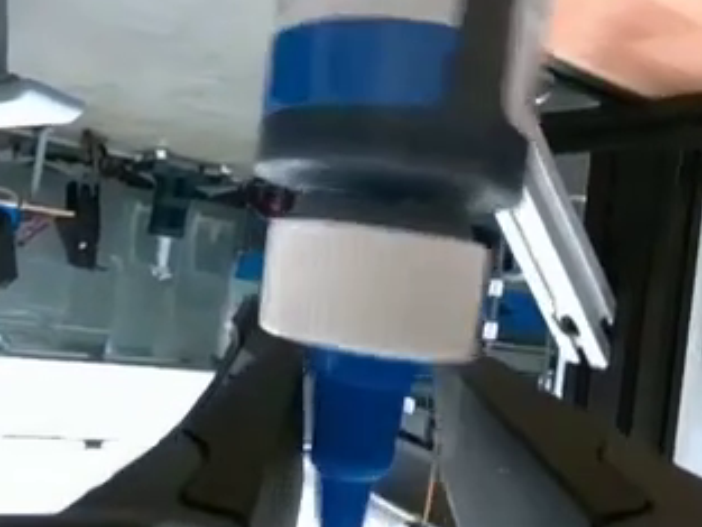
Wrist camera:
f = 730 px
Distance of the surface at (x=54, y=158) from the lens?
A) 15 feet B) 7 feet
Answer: A
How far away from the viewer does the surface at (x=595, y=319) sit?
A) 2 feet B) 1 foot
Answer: B
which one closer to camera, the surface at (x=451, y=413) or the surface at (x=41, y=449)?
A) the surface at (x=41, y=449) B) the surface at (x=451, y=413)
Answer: B
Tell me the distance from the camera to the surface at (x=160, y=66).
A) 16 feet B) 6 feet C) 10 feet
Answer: C
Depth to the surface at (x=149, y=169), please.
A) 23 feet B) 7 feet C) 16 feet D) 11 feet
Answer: C
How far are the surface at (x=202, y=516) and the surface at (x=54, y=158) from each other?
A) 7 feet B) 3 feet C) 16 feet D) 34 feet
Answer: C
